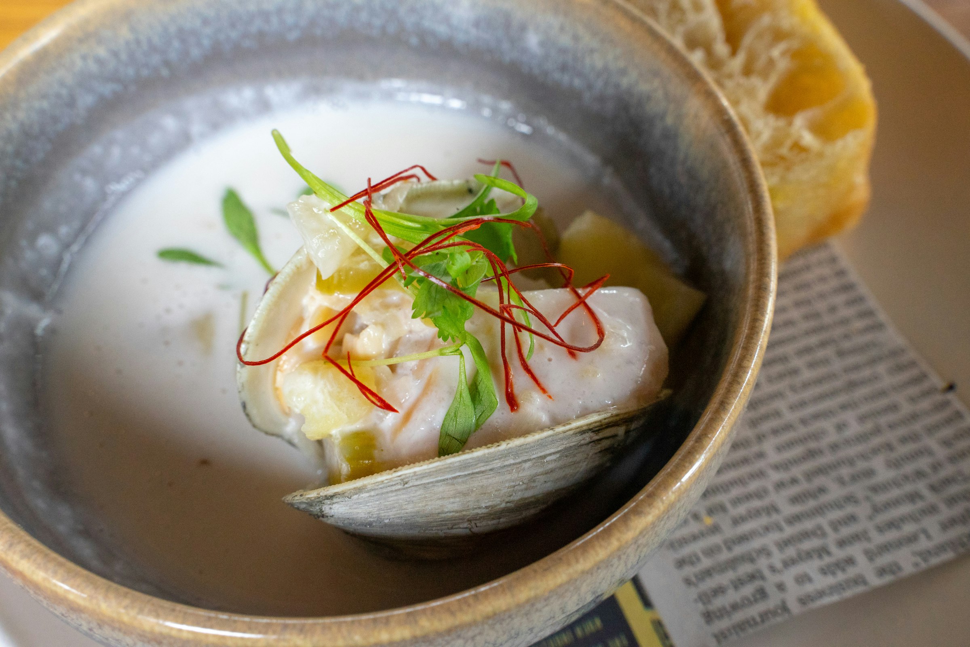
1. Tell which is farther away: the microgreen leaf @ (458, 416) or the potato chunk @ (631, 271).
the potato chunk
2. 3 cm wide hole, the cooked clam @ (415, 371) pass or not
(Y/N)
N
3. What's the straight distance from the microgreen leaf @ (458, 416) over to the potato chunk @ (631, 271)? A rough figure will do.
about 5 cm
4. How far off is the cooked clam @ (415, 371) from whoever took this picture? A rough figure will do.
about 16 cm
